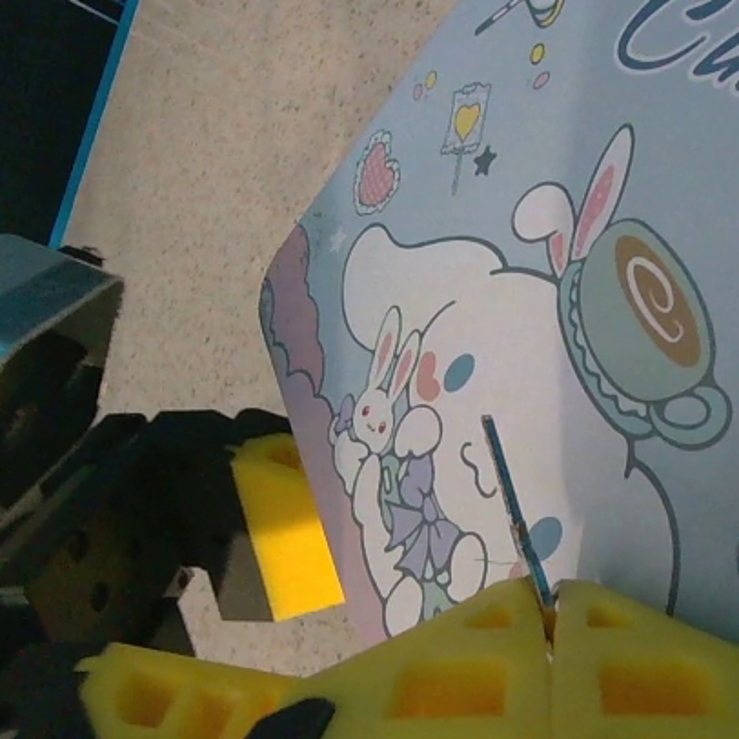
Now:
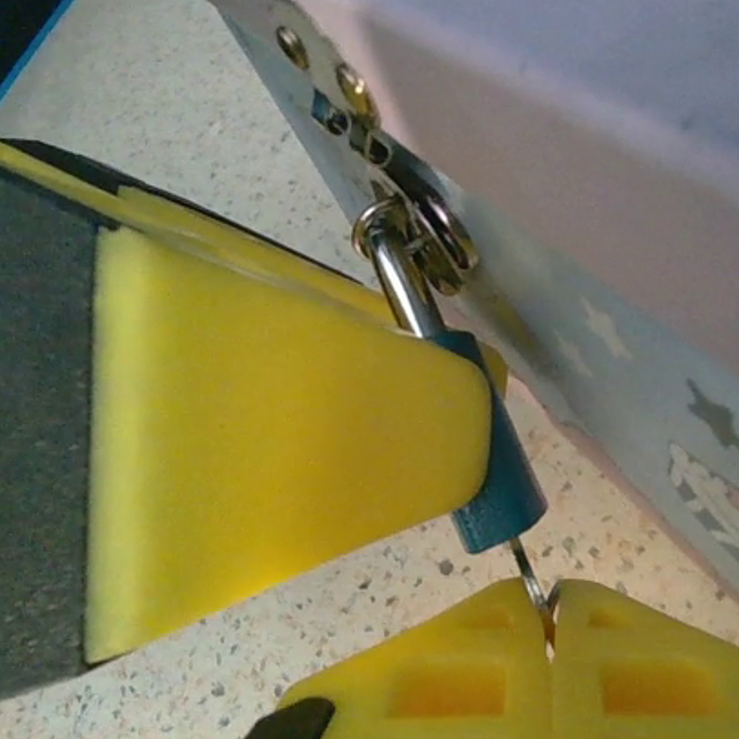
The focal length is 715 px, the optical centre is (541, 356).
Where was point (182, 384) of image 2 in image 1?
out of view
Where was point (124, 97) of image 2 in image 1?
[171, 223]
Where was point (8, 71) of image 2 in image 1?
[65, 183]
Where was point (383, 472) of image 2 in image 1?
out of view
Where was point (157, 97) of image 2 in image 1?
[199, 225]
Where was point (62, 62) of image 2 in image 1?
[109, 180]
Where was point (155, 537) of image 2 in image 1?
out of view
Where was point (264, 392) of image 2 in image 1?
out of view
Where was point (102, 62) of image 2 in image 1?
[144, 182]
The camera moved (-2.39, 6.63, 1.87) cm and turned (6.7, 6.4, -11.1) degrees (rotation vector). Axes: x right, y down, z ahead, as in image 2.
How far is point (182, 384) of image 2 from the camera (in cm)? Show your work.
Match in image 1: out of view, so can't triangulate
Estimated depth: about 5.8 cm
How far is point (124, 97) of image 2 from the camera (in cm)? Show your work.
Match in image 1: (171, 223)
Lens distortion: small
With the camera's turn undone = (171, 223) rotated by (-6.7, -6.4, 11.1) degrees = (100, 223)
Disparity in y = 223 - 97 = 126 px
Pixels from centre = 223 - 356 = -133 px
Depth = (focal length * move down - pixels from centre * move ahead) / disparity = (715 * 6.63 - (-133) * 1.87) / 126 = (4740.45 - (-248.71)) / 126 = 4989.16 / 126 = 39.6 cm
